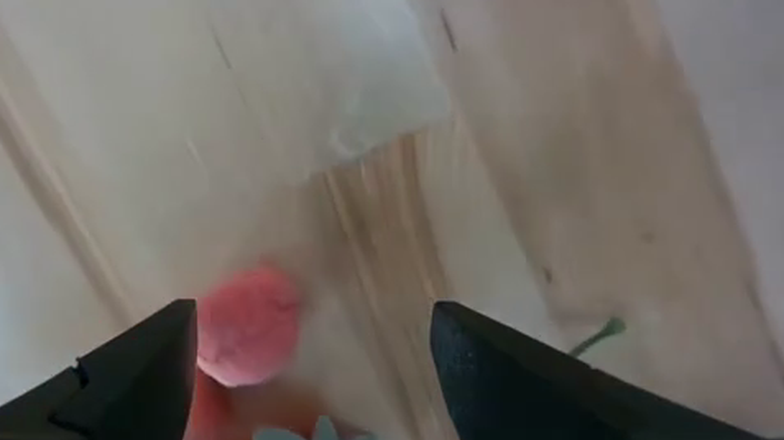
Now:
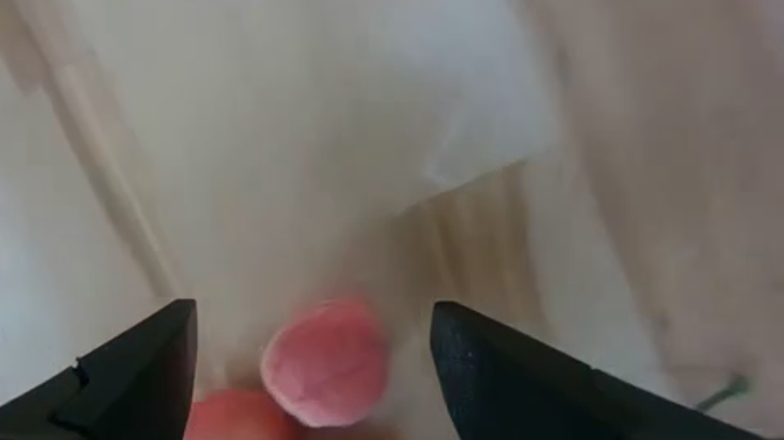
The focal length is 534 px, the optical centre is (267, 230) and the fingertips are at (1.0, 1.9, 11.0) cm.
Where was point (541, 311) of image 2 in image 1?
[440, 266]
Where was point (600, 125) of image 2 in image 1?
[489, 98]
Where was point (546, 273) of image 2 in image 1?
[444, 231]
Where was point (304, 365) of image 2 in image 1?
[219, 330]
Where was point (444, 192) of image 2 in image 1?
[347, 161]
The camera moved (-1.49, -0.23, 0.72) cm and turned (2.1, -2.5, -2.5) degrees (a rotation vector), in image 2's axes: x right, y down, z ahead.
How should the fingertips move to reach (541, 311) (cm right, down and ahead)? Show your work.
Match in image 1: (440, 266)
Lens distortion: small
With the camera's turn undone = (440, 266) rotated by (-2.1, 2.5, 2.5) degrees = (465, 295)
Shift in x = 465 − 541 = -76 px
Pixels from centre = 465 − 267 = 198 px
Depth = (focal length × move right − pixels from centre × move ahead) ÷ shift = (534 × (-1.49) − 198 × 0.72) ÷ (-76) = (-795.66 − 142.56) ÷ (-76) = -938.22 ÷ (-76) = 12.3 cm
Right of the camera = (x − centre x) × depth ÷ focal length = (541 − 267) × 12.3 ÷ 534 = 6.3 cm
Down from the camera = (y − centre y) × depth ÷ focal length = (311 − 230) × 12.3 ÷ 534 = 1.9 cm
From the fingertips = (right, down, depth) − fingertips = (6.3, 1.9, 12.3) − (1.0, 1.9, 11.0) = (5.3, 0.0, 1.3) cm
Would closing now pinch that exact spot? no
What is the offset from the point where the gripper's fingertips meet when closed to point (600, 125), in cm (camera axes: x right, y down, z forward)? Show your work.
Match in image 1: (489, 98)
Lens distortion: small
With the camera's turn undone = (489, 98) rotated by (-2.1, 2.5, 2.5) degrees = (520, 127)
Shift in x = 520 − 600 = -80 px
Pixels from centre = 520 − 267 = 253 px
Depth = (focal length × move right − pixels from centre × move ahead) ÷ shift = (534 × (-1.49) − 253 × 0.72) ÷ (-80) = (-795.66 − 182.16) ÷ (-80) = -977.82 ÷ (-80) = 12.2 cm
Right of the camera = (x − centre x) × depth ÷ focal length = (600 − 267) × 12.2 ÷ 534 = 7.6 cm
Down from the camera = (y − centre y) × depth ÷ focal length = (125 − 230) × 12.2 ÷ 534 = -2.4 cm
From the fingertips = (right, down, depth) − fingertips = (7.6, -2.4, 12.2) − (1.0, 1.9, 11.0) = (6.6, -4.3, 1.2) cm
Would closing now pinch that exact spot? no
